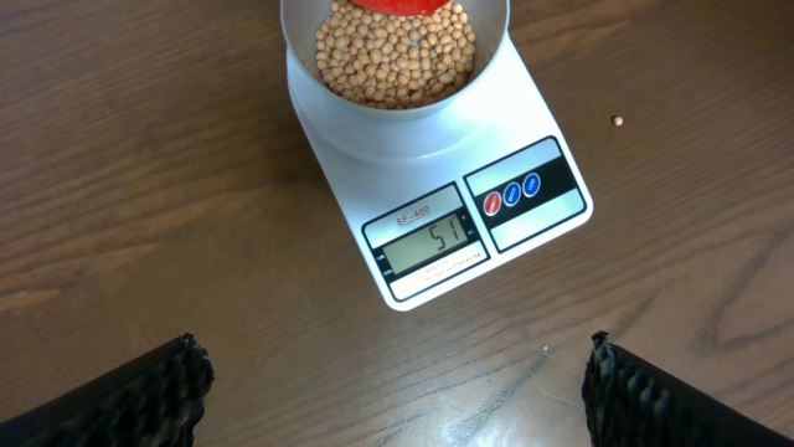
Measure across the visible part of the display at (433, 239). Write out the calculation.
Actual size ≈ 5.1 cm
Opposite edges: (389, 261), (461, 227)
Size in pixels = √((461 − 389)² + (261 − 227)²) = 80 px
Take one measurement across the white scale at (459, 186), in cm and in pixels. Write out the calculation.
Actual size ≈ 15.1 cm
Opposite edges: (331, 188), (538, 92)
Size in pixels = √((538 − 331)² + (188 − 92)²) = 228 px
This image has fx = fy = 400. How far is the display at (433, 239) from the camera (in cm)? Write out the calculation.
Depth = focal length × actual size / size in pixels = 400 × 5.1 / 80 = 25.5 cm
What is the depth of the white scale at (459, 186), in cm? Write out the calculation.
Depth = focal length × actual size / size in pixels = 400 × 15.1 / 228 = 26.5 cm
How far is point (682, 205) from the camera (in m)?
0.281
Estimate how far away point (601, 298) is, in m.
0.272
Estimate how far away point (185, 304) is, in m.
0.270
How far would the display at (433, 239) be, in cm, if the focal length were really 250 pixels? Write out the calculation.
Depth = focal length × actual size / size in pixels = 250 × 5.1 / 80 = 15.9 cm
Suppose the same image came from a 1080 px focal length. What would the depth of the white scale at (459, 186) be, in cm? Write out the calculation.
Depth = focal length × actual size / size in pixels = 1080 × 15.1 / 228 = 71.5 cm
